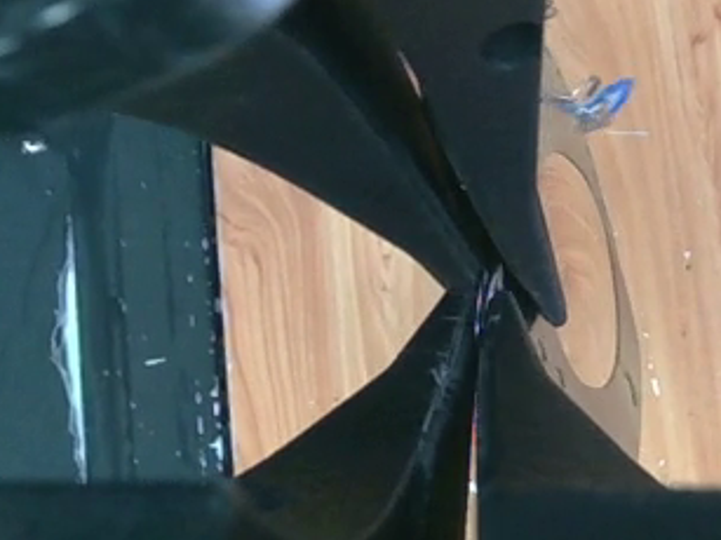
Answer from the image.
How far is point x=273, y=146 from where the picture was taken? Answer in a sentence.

The estimated depth of point x=273, y=146 from the camera is 0.12 meters.

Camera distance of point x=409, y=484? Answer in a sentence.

The distance from the camera to point x=409, y=484 is 0.08 meters.

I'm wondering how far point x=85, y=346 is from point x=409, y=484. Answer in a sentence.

Between point x=409, y=484 and point x=85, y=346, the distance is 0.45 meters.

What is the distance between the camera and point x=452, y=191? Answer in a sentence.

The estimated depth of point x=452, y=191 from the camera is 0.14 meters.

